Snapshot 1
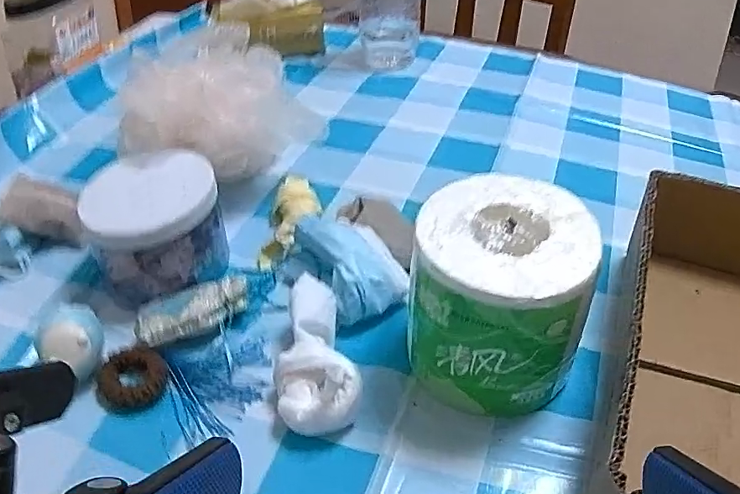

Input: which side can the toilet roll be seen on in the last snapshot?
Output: right
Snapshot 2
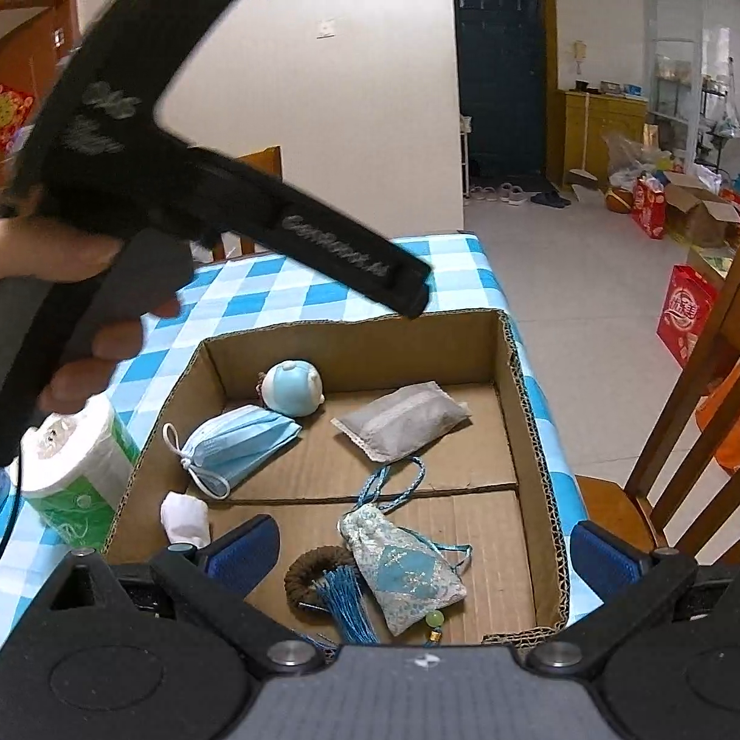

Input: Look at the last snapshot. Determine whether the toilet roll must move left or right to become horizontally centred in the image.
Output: right
